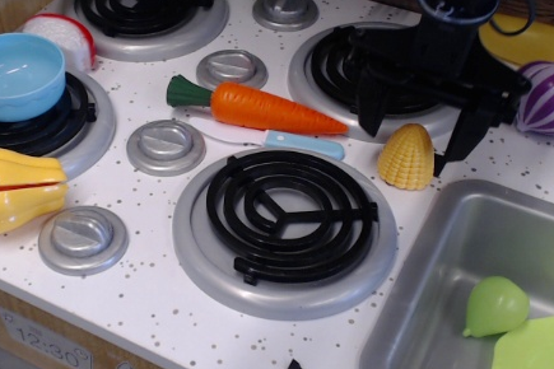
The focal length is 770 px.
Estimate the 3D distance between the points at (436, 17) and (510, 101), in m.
0.076
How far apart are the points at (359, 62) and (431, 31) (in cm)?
5.7
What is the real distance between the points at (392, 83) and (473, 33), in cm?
6.7
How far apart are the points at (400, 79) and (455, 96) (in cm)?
3.3
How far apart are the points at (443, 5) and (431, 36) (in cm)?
2.2
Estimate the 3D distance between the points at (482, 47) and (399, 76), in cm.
4.8
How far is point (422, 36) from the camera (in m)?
0.416
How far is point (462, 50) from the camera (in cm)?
41.1
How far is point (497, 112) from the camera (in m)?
0.440
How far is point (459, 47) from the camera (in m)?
0.410
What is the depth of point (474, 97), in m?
0.443
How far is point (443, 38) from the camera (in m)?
0.411
